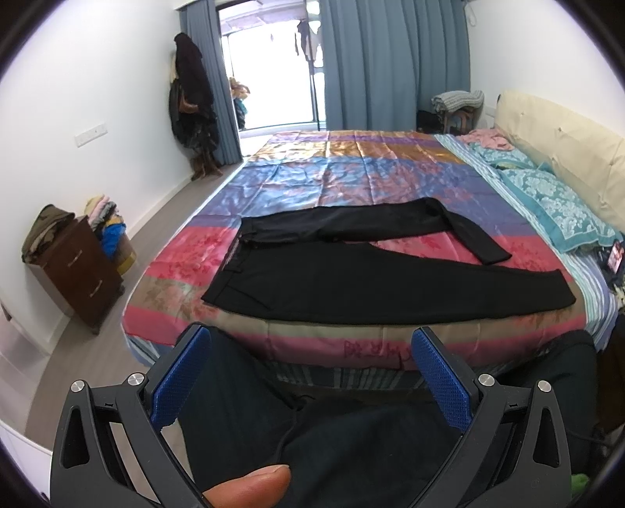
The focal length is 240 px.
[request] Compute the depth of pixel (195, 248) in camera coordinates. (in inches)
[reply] Close to 25.7in.
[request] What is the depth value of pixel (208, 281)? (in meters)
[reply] 0.536m or so.
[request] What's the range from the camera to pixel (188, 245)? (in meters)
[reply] I'd estimate 0.667m.
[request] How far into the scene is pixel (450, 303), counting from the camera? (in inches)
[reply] That's 16.3in.
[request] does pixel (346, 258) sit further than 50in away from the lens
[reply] no
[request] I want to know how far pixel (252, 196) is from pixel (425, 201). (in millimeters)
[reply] Around 619mm, point to point.
